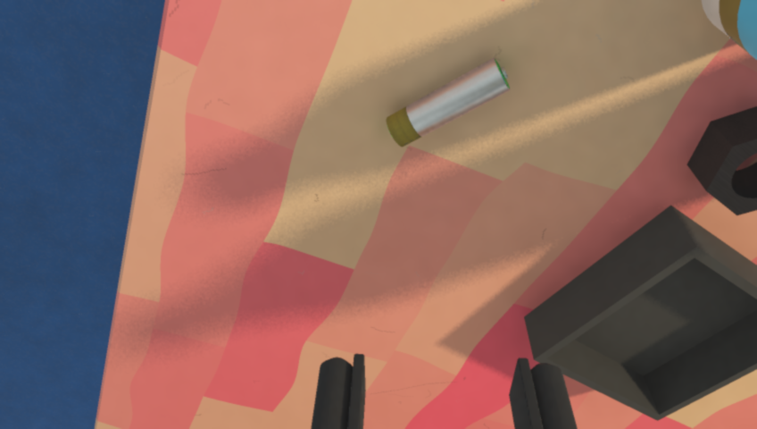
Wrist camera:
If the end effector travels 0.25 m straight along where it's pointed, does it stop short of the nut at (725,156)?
No
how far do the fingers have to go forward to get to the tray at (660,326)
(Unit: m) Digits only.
0.14
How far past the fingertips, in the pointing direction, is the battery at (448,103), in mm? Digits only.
123
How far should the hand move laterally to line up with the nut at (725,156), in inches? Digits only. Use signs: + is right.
+5
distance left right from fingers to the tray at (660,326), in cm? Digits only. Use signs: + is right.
+14
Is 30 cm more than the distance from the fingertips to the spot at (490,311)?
Yes
